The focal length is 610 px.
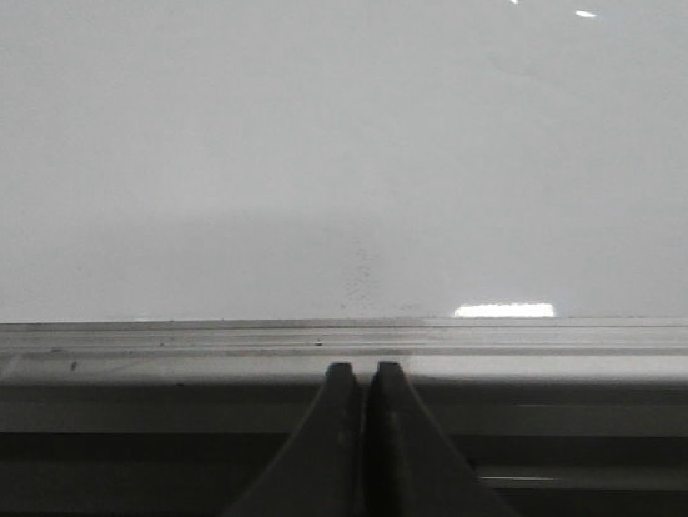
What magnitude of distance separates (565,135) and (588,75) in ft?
0.066

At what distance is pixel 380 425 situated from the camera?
3.68 inches

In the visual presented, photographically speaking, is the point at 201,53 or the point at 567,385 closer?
the point at 567,385

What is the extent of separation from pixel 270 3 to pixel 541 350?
0.140 metres

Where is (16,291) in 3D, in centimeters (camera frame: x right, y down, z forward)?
(-10.6, 1.1, 20.6)

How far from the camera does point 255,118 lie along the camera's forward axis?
20.0cm

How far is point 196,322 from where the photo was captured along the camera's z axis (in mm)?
199

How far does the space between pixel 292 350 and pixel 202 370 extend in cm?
2.9

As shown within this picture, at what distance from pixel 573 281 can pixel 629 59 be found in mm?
71

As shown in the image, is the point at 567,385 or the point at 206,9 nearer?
the point at 567,385

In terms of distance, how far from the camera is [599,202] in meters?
0.184

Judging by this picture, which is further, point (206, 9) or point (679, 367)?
point (206, 9)

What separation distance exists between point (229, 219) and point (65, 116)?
66 mm

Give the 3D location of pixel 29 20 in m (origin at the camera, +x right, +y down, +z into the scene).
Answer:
(-0.106, -0.081, 0.211)

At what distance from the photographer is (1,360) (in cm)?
20.1

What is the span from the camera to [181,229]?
0.201 meters

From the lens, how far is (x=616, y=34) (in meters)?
0.186

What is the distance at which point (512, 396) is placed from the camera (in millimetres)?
183

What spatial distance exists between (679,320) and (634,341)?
0.56 inches

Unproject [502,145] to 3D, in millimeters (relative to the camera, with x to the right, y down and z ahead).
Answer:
(49, -35, 189)

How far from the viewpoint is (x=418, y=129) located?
0.632 ft
